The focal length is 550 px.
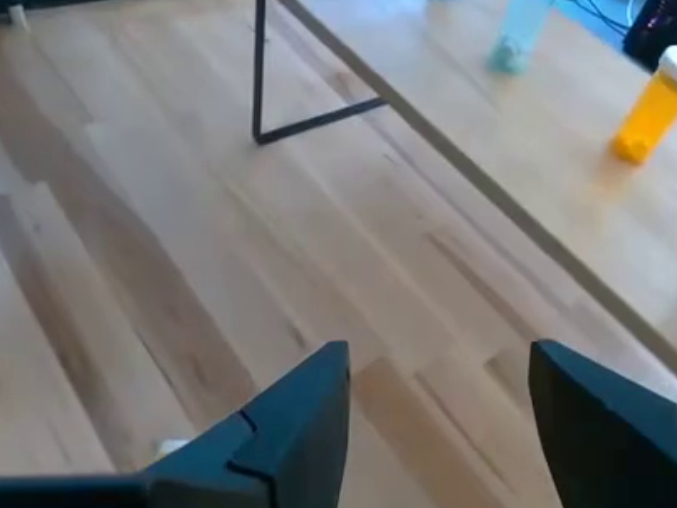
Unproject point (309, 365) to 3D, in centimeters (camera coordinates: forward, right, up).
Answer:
(9.3, -0.5, -1.9)

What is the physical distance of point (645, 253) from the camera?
25.6 centimetres

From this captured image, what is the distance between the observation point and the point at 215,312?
371 mm

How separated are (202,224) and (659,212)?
30.7cm

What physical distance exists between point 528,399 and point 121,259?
0.294 meters

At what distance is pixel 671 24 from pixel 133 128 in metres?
2.705

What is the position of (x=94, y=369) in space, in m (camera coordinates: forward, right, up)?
(0.336, -0.143, -0.068)

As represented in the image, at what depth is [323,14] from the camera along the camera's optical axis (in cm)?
34.8

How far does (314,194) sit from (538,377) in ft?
1.206

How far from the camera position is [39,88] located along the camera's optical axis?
483mm

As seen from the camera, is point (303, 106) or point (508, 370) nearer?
point (508, 370)

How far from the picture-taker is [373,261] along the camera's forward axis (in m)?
0.418

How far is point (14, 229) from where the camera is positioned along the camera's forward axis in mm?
391

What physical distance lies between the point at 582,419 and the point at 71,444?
30.1cm

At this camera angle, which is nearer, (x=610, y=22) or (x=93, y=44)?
(x=93, y=44)

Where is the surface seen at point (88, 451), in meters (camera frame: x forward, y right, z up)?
(0.306, -0.134, -0.107)

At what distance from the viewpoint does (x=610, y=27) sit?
2.639 m

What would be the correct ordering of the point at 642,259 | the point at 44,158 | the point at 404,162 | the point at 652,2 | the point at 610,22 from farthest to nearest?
the point at 610,22
the point at 652,2
the point at 404,162
the point at 44,158
the point at 642,259

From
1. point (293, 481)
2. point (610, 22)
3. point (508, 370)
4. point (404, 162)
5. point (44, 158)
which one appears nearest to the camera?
point (293, 481)

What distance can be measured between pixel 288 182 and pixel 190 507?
0.424 metres

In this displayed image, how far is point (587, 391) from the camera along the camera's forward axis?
0.077m

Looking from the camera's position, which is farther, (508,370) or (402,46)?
(508,370)

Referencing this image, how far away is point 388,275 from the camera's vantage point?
41.3cm
